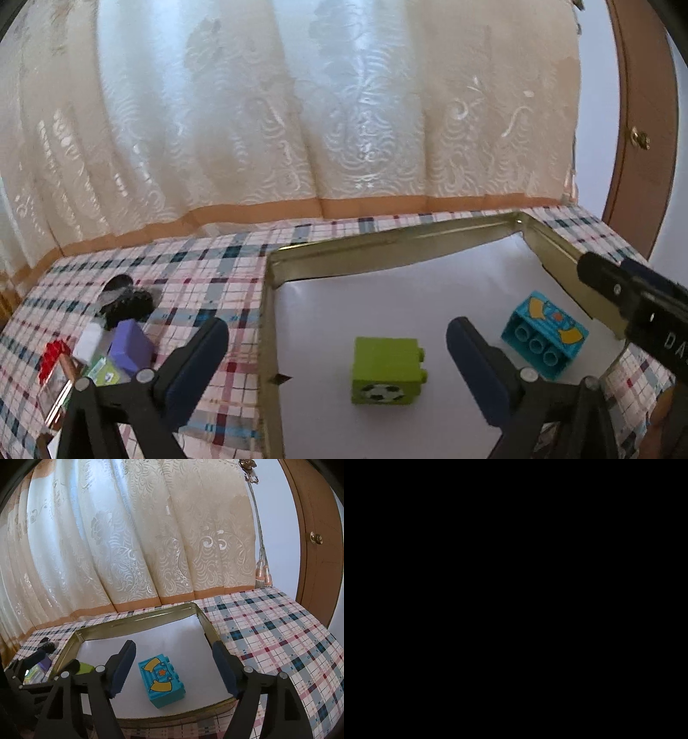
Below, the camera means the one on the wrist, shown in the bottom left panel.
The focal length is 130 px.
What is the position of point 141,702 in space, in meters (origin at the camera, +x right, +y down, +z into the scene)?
(-0.043, 0.129, 0.143)

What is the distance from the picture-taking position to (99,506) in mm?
218

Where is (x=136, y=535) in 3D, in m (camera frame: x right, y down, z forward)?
(-0.091, -0.176, 0.280)

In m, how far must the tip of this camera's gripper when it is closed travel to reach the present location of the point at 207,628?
0.101

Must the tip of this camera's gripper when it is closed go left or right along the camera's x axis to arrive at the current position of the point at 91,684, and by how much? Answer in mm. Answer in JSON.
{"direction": "left", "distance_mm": 47}

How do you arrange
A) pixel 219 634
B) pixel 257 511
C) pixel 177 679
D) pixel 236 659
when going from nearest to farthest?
pixel 236 659, pixel 177 679, pixel 219 634, pixel 257 511

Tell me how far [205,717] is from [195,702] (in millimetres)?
26

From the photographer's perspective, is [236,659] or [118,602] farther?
[118,602]

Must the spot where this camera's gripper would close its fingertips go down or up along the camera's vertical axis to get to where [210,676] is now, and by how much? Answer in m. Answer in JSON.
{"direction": "down", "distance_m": 0.060}

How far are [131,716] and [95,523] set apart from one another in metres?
0.409

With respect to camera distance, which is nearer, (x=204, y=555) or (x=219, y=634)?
(x=219, y=634)

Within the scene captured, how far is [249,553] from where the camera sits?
0.299m

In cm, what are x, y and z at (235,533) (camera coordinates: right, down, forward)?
(15.6, -18.8, 27.0)

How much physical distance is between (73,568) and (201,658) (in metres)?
0.418

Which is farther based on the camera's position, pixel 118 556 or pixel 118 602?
pixel 118 602

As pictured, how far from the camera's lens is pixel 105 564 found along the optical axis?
1.024 ft

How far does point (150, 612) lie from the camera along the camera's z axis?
0.267 m

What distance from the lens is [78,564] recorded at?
0.291 metres

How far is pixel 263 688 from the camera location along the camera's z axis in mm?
53

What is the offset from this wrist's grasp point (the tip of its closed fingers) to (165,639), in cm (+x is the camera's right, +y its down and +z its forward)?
(-1.6, 2.3, 11.6)

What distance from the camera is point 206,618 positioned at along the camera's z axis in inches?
8.24

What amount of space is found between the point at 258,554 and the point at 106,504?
46.5 cm

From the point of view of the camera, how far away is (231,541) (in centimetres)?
28.3

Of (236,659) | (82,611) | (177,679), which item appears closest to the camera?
(236,659)

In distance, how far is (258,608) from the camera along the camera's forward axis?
11.01 inches

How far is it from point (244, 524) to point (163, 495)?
213mm

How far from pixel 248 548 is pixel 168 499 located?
0.790 feet
